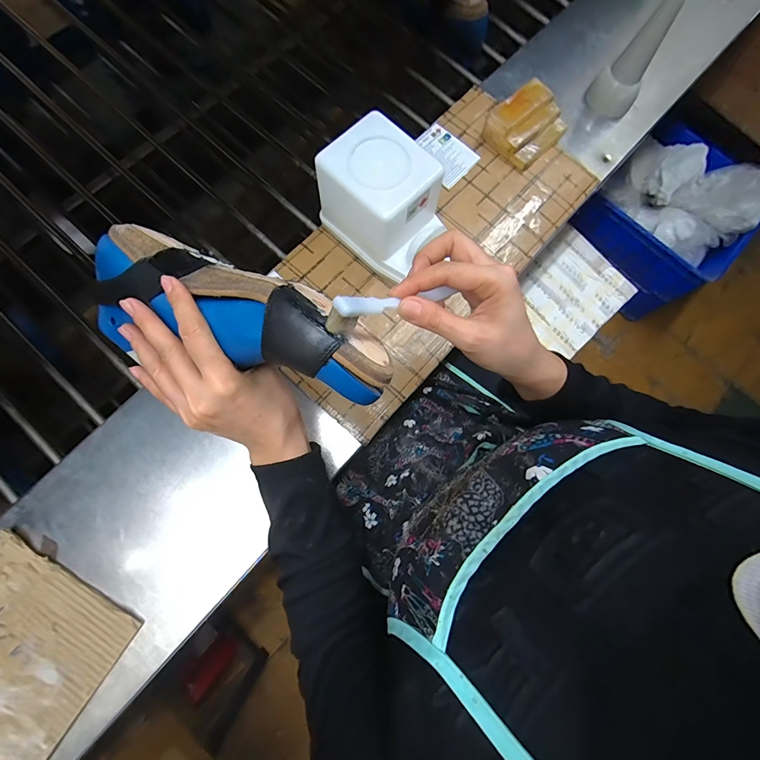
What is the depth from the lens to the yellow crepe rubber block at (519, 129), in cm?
49.5
